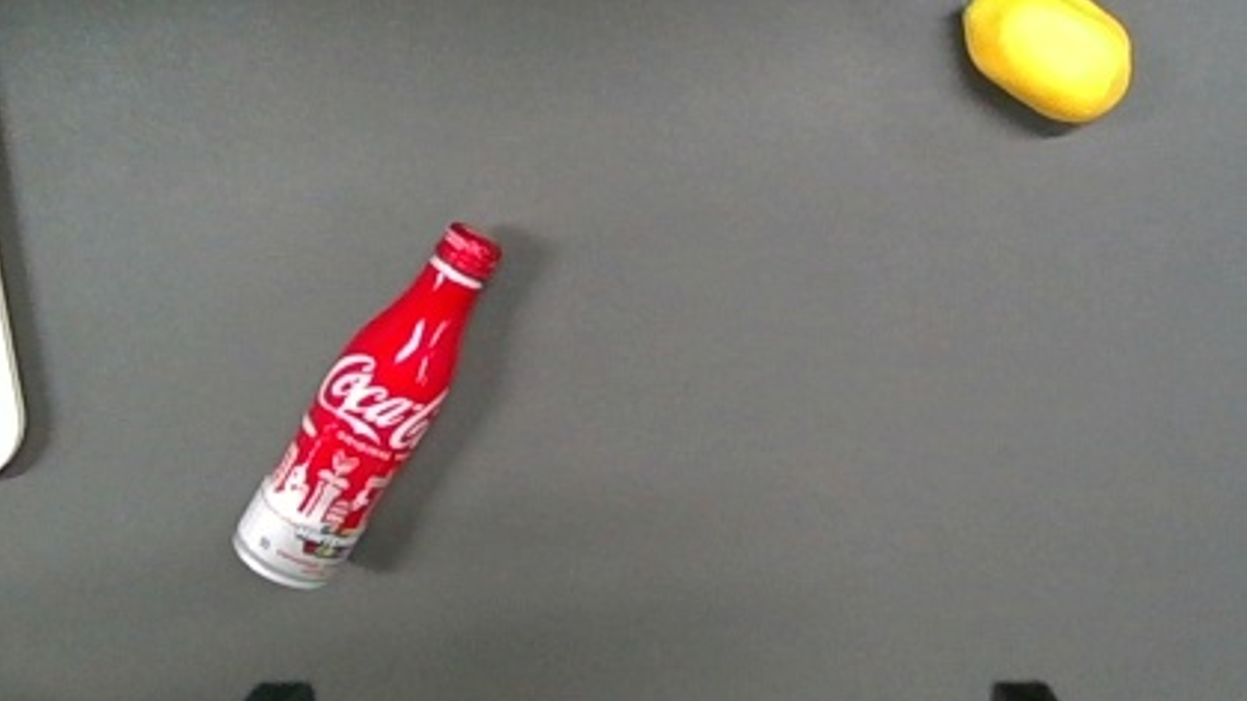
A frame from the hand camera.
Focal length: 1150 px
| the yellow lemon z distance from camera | 51 centimetres. |
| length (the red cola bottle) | 19 centimetres. |
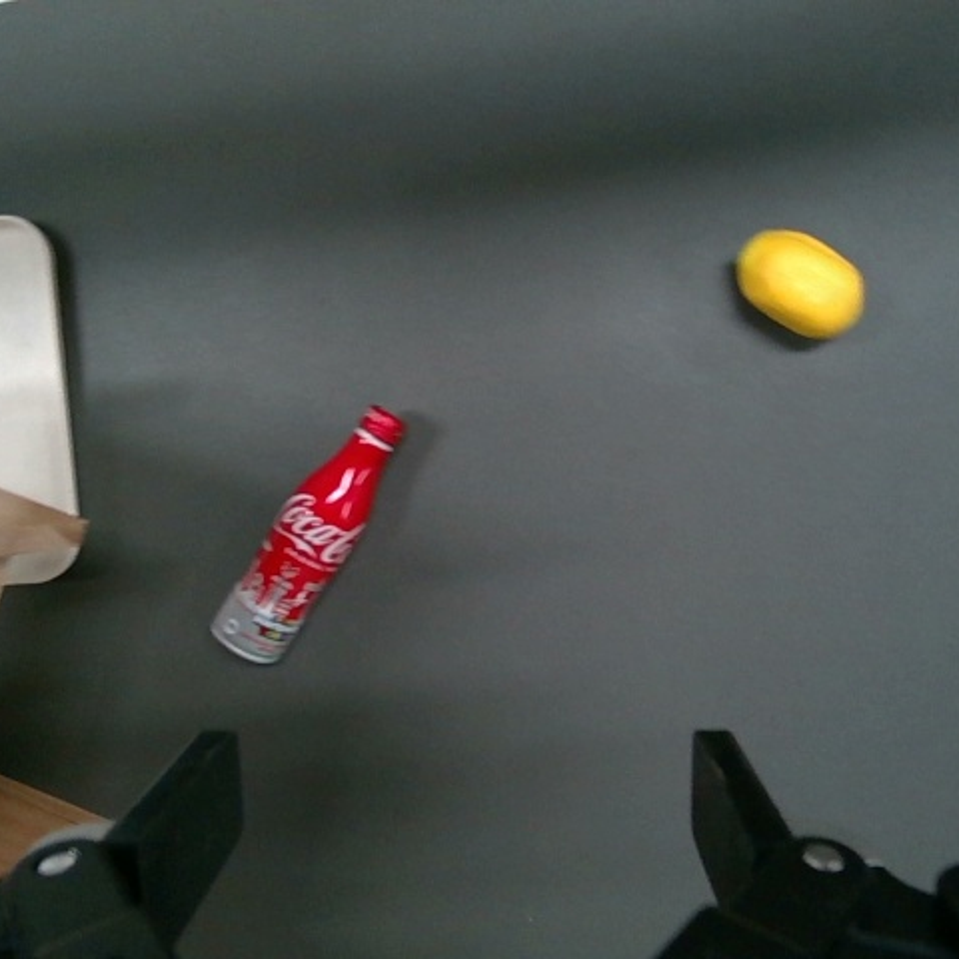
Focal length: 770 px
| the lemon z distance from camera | 48 centimetres. |
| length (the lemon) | 9 centimetres. |
